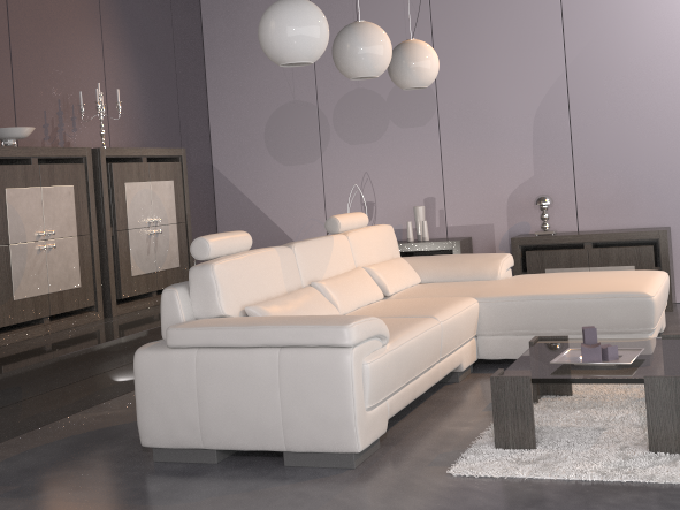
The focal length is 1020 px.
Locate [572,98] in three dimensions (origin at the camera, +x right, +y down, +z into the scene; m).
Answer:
(1.71, -1.15, 7.45)

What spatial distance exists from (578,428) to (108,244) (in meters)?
3.49

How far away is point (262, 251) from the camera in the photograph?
4628mm

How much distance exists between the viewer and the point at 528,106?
24.8ft

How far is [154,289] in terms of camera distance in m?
6.93

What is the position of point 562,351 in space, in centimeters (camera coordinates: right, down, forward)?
(92, 40, 427)

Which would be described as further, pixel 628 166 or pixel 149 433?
pixel 628 166

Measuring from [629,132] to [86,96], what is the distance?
3.86 metres

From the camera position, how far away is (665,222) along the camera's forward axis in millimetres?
7301

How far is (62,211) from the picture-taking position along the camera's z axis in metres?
6.01

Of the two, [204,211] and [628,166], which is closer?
[628,166]

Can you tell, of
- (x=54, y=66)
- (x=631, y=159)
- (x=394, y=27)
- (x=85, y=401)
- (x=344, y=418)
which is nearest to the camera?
(x=344, y=418)

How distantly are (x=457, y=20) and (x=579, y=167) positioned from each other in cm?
146

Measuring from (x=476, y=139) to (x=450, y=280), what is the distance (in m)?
2.01

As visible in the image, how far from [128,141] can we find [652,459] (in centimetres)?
491

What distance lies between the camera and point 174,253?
7176mm

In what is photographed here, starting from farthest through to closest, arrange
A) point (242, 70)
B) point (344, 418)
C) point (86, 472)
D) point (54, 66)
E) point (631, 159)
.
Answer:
point (242, 70) → point (631, 159) → point (54, 66) → point (86, 472) → point (344, 418)

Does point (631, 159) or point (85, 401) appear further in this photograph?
point (631, 159)

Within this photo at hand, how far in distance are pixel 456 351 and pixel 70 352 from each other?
6.24ft

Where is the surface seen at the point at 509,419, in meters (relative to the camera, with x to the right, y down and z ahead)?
(0.62, 0.60, 3.81)

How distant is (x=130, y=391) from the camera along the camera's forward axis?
5.56 metres

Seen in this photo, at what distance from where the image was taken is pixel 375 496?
11.2 ft

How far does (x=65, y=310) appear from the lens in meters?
6.01
